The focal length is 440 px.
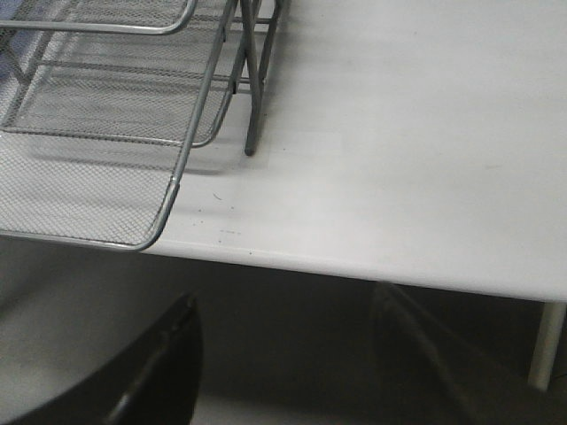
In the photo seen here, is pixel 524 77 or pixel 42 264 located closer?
pixel 524 77

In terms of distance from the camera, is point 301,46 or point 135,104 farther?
point 301,46

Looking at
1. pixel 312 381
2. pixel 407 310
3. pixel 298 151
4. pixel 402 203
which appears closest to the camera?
pixel 407 310

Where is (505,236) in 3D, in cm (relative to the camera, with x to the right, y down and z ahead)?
(20.3, 3.1, 39.7)

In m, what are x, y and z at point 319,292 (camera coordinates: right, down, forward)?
(0.100, 0.233, 1.126)

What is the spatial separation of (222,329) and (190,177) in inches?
29.38

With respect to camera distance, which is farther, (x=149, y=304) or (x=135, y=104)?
(x=149, y=304)

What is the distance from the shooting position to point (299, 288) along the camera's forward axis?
3.711ft

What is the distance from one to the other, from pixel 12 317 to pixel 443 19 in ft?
4.058

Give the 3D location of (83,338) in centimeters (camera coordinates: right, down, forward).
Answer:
(-51.0, 35.3, 113.8)

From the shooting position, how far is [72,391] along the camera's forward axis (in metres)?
0.069

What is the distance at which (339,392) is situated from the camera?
1009 millimetres

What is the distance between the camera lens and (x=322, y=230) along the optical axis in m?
0.411

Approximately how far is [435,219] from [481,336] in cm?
74.3

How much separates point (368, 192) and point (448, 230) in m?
0.081

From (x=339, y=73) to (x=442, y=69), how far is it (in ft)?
0.383

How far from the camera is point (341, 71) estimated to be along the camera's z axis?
512 millimetres

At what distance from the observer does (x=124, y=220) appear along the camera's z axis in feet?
1.410

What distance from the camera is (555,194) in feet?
1.361

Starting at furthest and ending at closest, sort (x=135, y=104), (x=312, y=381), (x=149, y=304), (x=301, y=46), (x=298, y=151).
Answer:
(x=149, y=304) > (x=312, y=381) > (x=301, y=46) > (x=135, y=104) > (x=298, y=151)

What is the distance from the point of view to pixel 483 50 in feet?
1.688

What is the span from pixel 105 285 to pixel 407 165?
1008 millimetres

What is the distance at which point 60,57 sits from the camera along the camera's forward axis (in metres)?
0.541
